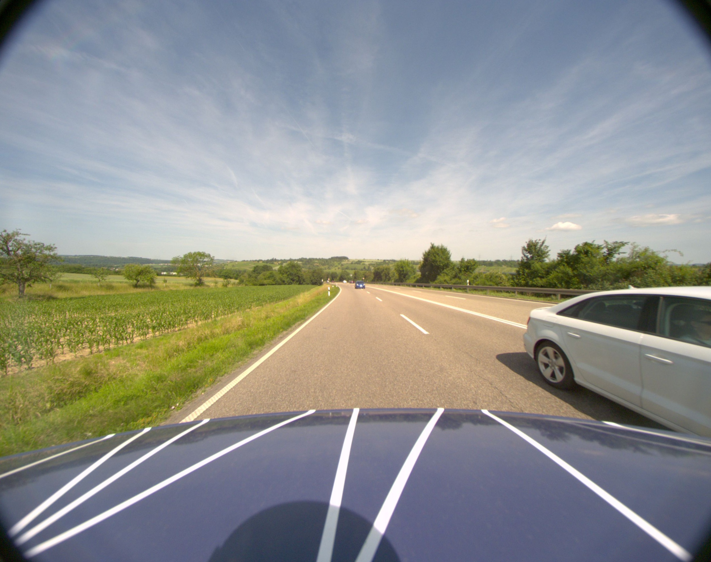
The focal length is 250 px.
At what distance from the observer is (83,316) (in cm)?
1390

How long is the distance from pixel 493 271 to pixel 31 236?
45647mm

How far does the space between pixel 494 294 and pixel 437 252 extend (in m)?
21.9

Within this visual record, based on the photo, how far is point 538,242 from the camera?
21.4 meters

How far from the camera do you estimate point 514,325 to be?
4.19 meters

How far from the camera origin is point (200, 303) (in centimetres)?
2372

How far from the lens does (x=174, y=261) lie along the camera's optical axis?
74.2 m

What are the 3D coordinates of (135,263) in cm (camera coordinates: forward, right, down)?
(5560, -4926, -456)

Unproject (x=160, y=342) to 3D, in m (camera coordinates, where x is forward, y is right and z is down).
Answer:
(9.19, -7.24, 2.15)

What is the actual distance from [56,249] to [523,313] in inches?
1520

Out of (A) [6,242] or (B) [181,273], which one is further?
(B) [181,273]

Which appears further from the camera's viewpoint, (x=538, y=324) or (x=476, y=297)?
(x=476, y=297)

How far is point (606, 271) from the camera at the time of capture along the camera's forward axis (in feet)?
49.5

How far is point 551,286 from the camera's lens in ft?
59.9

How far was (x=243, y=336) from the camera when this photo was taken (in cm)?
802

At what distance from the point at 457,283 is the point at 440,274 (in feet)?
33.0

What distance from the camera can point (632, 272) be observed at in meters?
13.8

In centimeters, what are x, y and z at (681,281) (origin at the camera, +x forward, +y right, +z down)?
(1132, 1471, -11)

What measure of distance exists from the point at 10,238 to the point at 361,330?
34.2 meters

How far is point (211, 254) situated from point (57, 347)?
7868 centimetres

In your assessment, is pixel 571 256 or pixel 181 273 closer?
pixel 571 256

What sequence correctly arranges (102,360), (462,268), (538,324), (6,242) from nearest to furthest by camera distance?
(538,324)
(102,360)
(6,242)
(462,268)

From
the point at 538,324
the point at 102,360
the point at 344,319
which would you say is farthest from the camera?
the point at 344,319
